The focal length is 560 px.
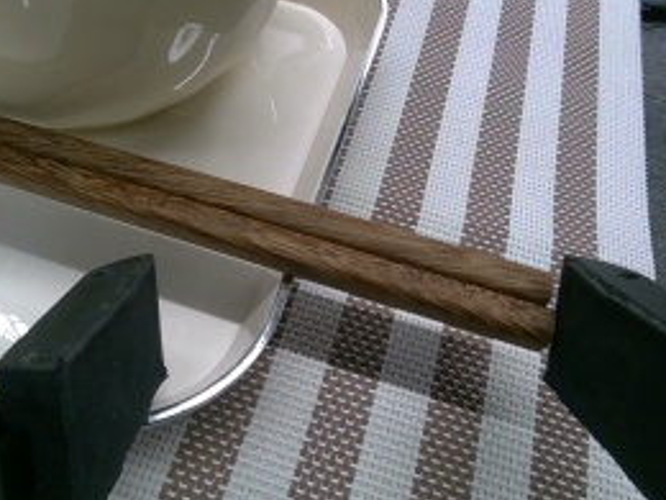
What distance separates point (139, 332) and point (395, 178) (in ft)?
0.284

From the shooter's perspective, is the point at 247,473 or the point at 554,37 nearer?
the point at 247,473

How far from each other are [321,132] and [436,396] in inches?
2.87

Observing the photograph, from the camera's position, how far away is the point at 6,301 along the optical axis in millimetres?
114

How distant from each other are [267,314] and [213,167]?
0.051 metres

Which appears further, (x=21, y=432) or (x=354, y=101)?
(x=354, y=101)

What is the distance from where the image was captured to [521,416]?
117 mm

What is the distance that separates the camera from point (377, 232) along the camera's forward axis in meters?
0.101

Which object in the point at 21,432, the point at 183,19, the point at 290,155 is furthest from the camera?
the point at 290,155

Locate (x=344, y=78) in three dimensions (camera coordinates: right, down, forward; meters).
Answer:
(0.003, -0.049, 0.159)

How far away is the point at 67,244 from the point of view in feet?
0.404

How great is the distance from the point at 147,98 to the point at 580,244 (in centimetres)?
10.9

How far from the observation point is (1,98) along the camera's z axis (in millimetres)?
106

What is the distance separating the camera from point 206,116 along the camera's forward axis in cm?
14.8

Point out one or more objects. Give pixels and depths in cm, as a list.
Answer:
- chopsticks (188, 203): 10.5 cm

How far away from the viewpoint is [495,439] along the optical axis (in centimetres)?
11.4

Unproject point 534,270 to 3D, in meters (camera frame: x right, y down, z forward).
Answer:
(0.033, 0.003, 0.092)

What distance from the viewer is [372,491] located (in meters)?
0.106
